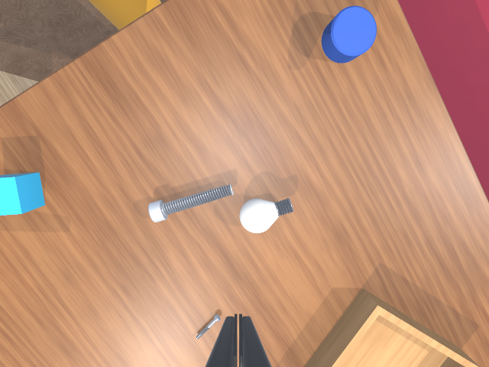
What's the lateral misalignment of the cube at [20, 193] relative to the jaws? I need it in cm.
14.9 cm to the left.
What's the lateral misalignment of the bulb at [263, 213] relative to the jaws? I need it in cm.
1.8 cm to the right.
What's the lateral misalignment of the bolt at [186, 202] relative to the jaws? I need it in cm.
3.8 cm to the left.
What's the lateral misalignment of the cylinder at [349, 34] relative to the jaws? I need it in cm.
7.5 cm to the right.
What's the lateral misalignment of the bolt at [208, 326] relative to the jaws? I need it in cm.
2.5 cm to the left.
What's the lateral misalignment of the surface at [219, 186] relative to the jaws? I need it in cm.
1.4 cm to the left.
